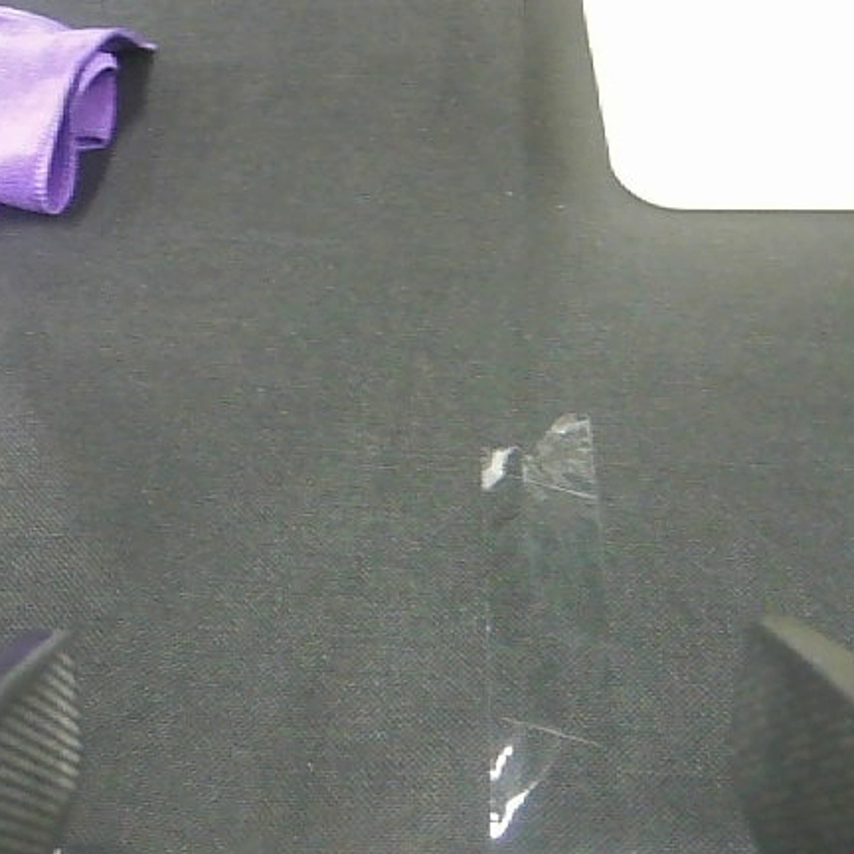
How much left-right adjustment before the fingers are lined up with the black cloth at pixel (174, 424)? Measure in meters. Estimate: 0.084 m to the left.
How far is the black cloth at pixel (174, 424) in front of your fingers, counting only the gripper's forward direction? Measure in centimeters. Roughly 26.8 cm.
